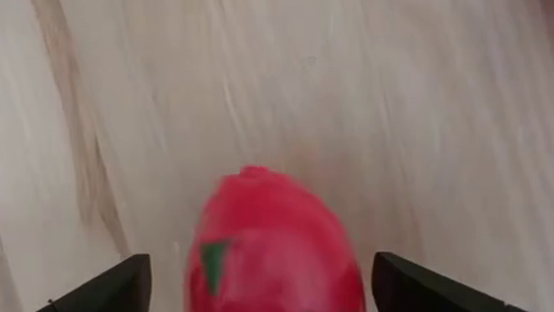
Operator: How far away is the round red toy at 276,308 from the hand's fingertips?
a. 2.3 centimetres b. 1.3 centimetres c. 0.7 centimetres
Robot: a.
